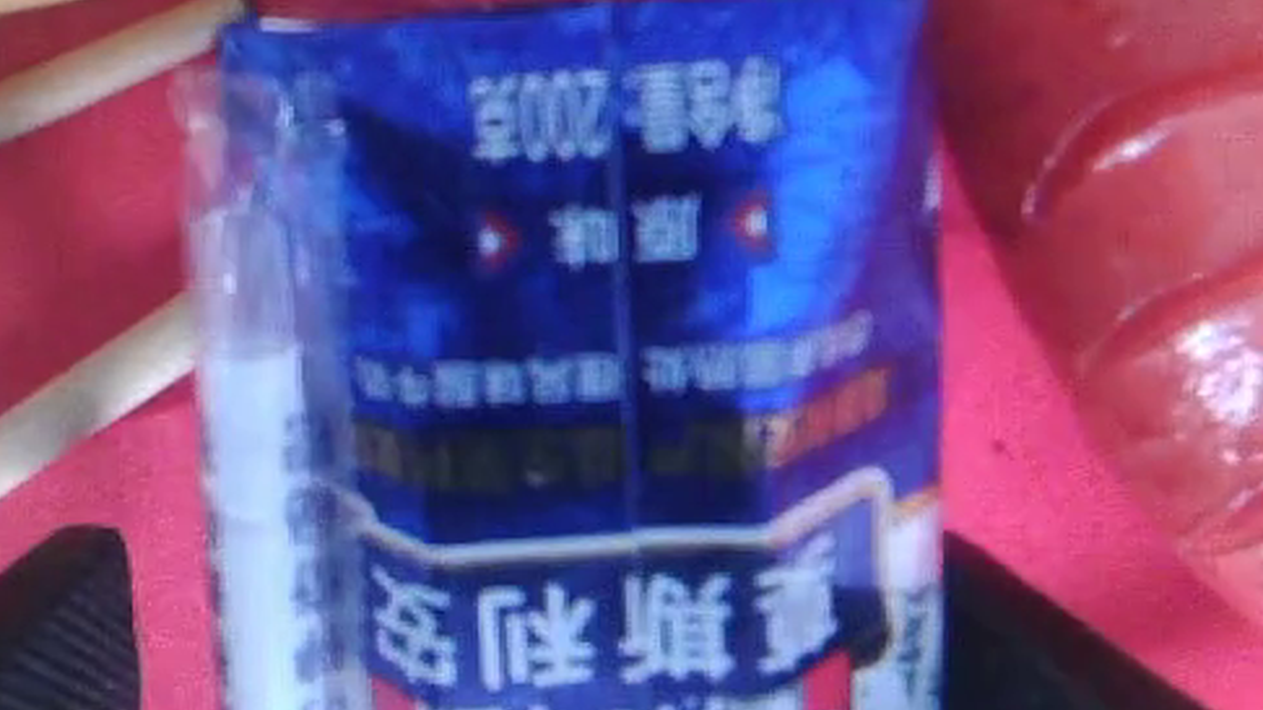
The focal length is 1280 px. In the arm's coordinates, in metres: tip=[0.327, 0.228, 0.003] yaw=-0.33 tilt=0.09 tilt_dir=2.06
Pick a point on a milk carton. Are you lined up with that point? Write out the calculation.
Milk carton: at (588, 474)
Going straight down, the gripper lands at: (517, 623)
Error right in the picture ≈ 0.004 m
Error up in the picture ≈ 0.032 m
Picture right, in the arm's axes = (cos(yaw), sin(yaw)) = (cos(-0.33), sin(-0.33)) = (0.946, -0.324)
Picture up, in the arm's axes = (-sin(yaw), cos(yaw)) = (0.324, 0.946)
Move = error right * picture right + error up * picture up = 0.004 * (0.946, -0.324) + 0.032 * (0.324, 0.946) = (0.014, 0.029) m
New position = tip + move = (0.327, 0.228) + (0.014, 0.029) = (0.341, 0.257) m
Distance to move = sqrt(0.014^2 + 0.029^2) = 0.032 m
Lined up (within 0.02 m)? 0.032 >= 0.02, so no
